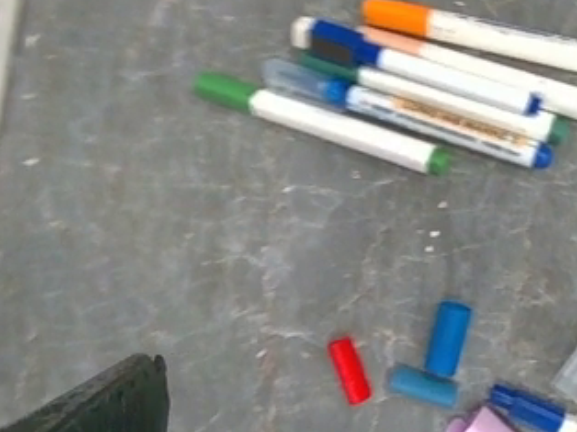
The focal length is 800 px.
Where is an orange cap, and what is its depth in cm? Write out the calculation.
Pixel: (401, 17)
Edge pixels: (362, 8), (426, 22)
Apparent size = sqrt((426 - 362)^2 + (22 - 8)^2) = 66 px
True size: about 2.9 cm
Distance from the camera = focal length * true size / apparent size = 800 * 2.9 / 66 = 35.2 cm
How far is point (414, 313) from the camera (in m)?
0.366
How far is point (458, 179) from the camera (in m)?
0.356
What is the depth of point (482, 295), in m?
0.359
